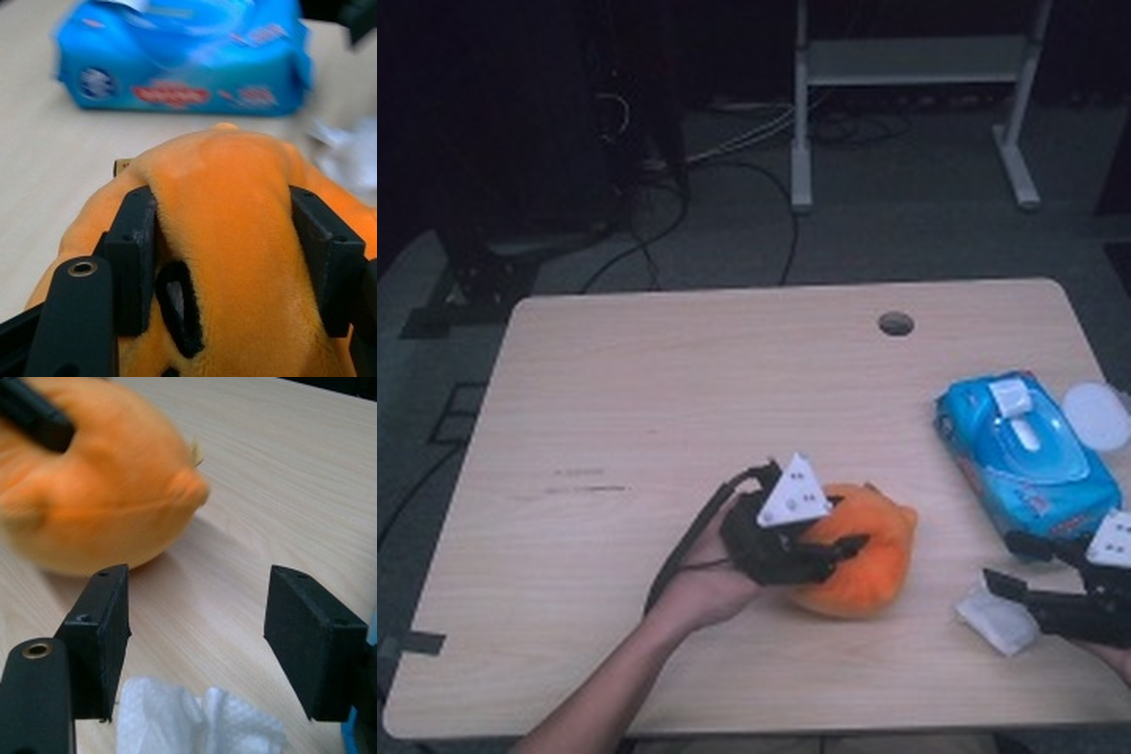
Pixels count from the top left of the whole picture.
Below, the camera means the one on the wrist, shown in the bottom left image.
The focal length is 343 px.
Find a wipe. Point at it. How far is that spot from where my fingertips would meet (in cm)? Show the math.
Where the fingertips would meet: pixel (191, 585), depth ≈ 11.2 cm
Wipe: pixel (193, 718), depth ≈ 13.2 cm
Ahead = object depth - fingertip depth = 13.2 - 11.2 = 2.0 cm
Right of the fingertips ≈ 0.3 cm
Down from the fingertips ≈ 5.3 cm
Distance = √(ahead² + right² + down²) = √(2.0² + 0.3² + 5.3²) = 5.7 cm
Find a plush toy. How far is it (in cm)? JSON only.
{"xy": [91, 495], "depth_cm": 16.9}
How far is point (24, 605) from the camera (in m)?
0.23
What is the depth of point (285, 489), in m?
0.32
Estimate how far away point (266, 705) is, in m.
0.17
